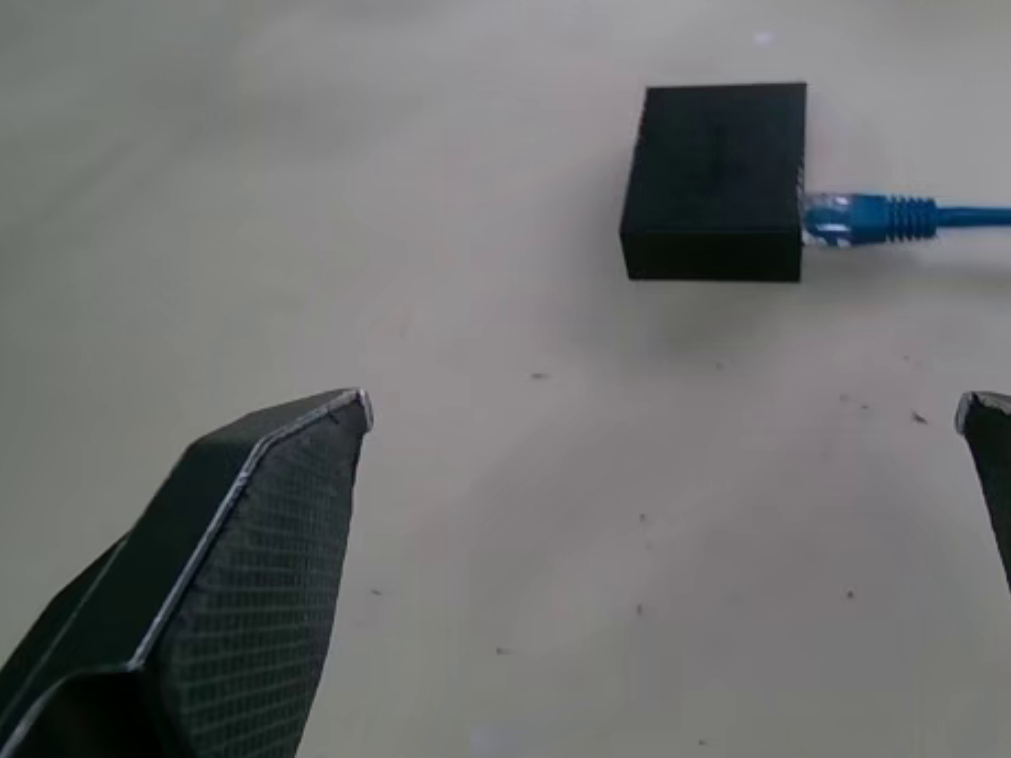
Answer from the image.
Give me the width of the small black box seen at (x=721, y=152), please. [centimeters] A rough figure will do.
Around 4 centimeters
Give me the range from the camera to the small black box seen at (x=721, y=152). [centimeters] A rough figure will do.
Around 21 centimeters
